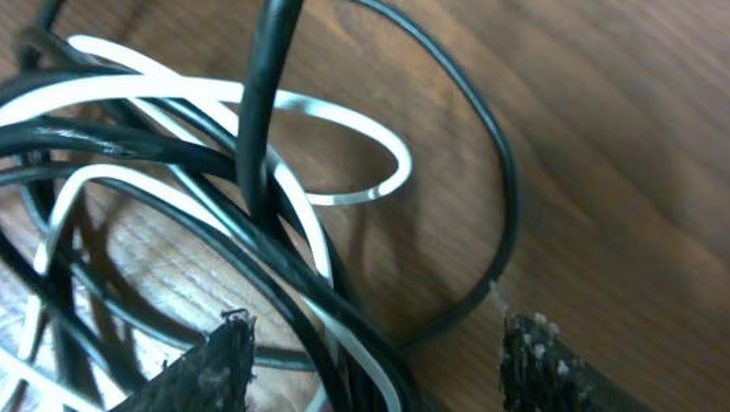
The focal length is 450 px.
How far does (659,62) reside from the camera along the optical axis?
0.17 m

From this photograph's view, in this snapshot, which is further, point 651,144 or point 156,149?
point 651,144

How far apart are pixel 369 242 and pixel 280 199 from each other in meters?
0.06

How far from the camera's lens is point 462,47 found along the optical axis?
0.16m

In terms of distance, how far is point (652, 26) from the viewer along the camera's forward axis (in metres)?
0.17

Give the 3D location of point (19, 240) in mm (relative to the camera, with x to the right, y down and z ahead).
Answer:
(-104, 10, 133)

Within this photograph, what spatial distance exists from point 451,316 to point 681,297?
81mm

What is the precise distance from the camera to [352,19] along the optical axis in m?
0.16

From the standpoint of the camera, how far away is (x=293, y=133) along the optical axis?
0.482ft

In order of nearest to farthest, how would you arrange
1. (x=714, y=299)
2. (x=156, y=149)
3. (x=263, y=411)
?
(x=156, y=149) → (x=263, y=411) → (x=714, y=299)

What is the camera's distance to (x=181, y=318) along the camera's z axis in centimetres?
13.3

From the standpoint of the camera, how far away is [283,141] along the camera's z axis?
146 millimetres

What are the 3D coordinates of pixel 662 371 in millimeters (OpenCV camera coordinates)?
(98, 54, 145)

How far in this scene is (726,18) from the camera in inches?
6.79

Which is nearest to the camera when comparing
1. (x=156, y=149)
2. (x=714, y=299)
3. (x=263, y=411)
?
(x=156, y=149)

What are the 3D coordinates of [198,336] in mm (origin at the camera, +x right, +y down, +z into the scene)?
(-50, 39, 133)

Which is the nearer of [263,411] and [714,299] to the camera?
[263,411]

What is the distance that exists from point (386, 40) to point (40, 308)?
13.8 cm

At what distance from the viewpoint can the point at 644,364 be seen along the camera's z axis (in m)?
0.14

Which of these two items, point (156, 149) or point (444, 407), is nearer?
point (156, 149)

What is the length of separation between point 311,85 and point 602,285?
4.68 inches

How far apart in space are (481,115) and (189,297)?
0.11 meters

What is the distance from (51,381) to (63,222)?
45 mm
